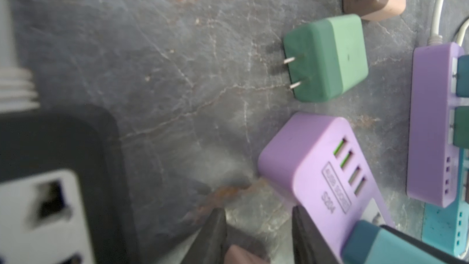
Operator: A rope from the camera is just long enough to reach the black power strip at (49, 192). Would it reach the teal plug at (395, 256) too?
Robot: No.
Operator: Taking the top-left corner as the origin, which would have the minimum y pixel coordinate, the black power strip at (49, 192) or the teal plug at (395, 256)?
Robot: The black power strip.
Operator: To push the teal plug at (395, 256) toward the black power strip at (49, 192), should I put my hand on the right or left side of the teal plug at (395, 256), as seen from the camera?
Robot: Right.
Operator: If the two objects were actually the same size, which would look smaller in the image, the teal plug at (395, 256) or the black power strip at (49, 192)?
Robot: The teal plug.
Operator: Looking through the camera, which side of the teal plug at (395, 256) does the black power strip at (49, 192) sit on, right or left?
Robot: Left.
